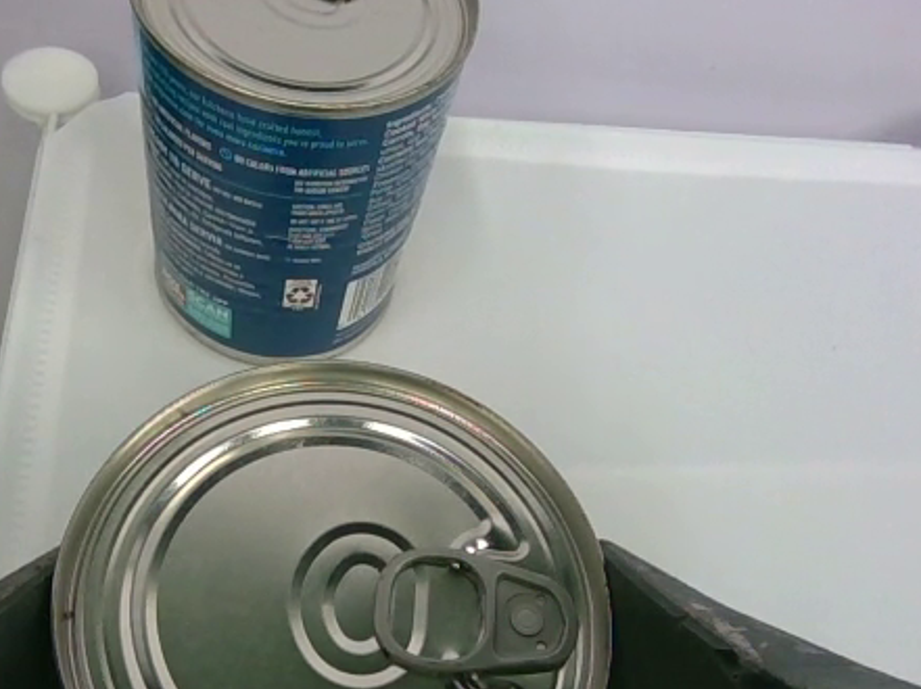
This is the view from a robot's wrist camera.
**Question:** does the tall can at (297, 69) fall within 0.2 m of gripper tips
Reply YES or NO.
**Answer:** YES.

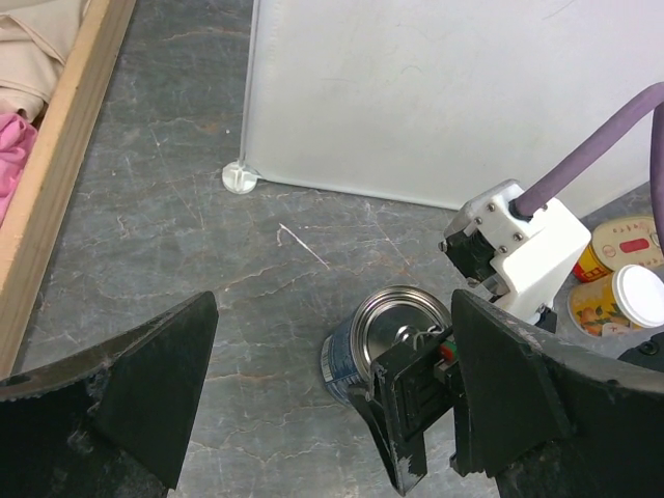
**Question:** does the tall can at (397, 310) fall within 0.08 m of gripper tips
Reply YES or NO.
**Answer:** NO.

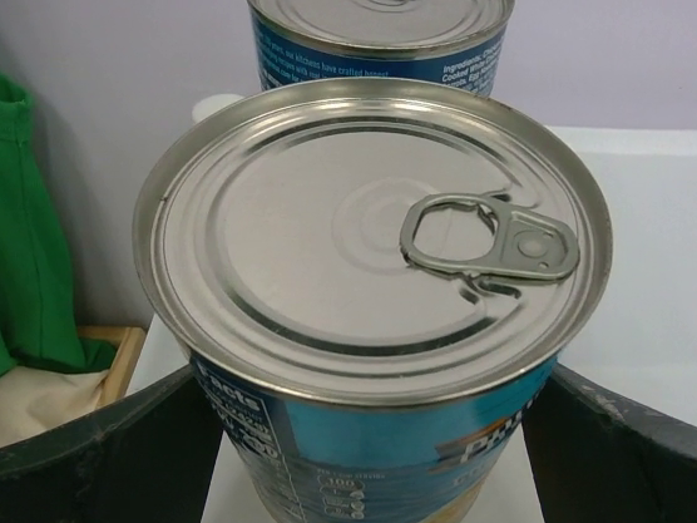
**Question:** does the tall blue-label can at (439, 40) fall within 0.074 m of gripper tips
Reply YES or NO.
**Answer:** NO.

